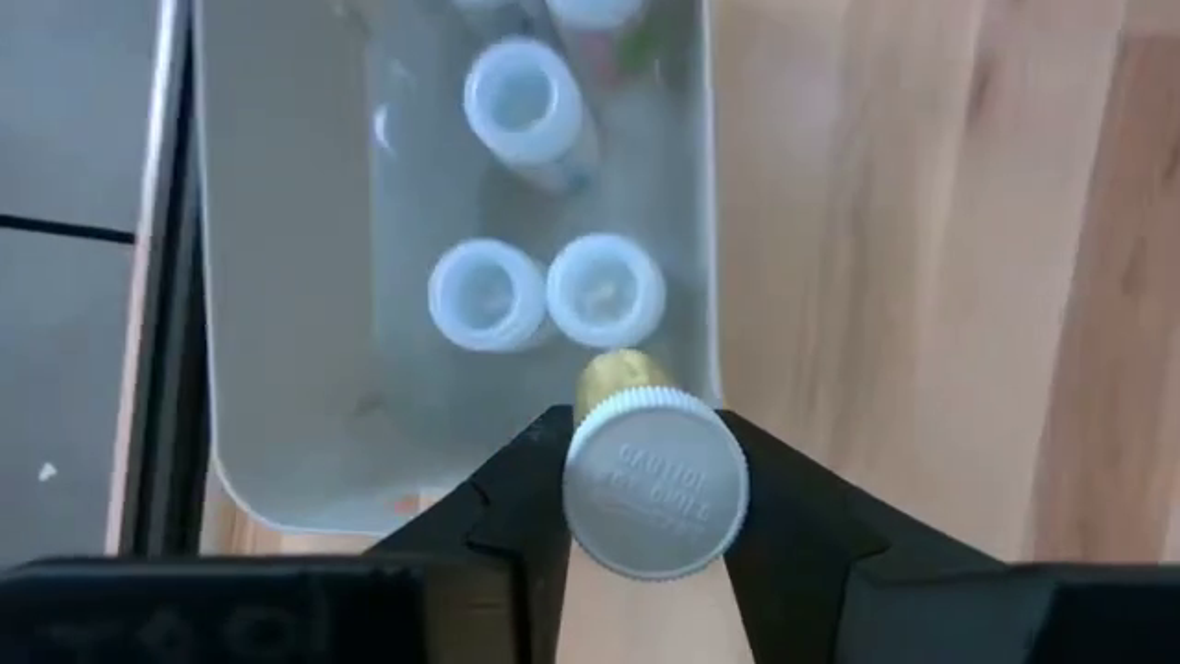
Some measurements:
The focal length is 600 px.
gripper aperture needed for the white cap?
2.5 centimetres
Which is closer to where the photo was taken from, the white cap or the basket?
the white cap
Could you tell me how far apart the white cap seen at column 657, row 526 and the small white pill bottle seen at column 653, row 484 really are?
0.6 centimetres
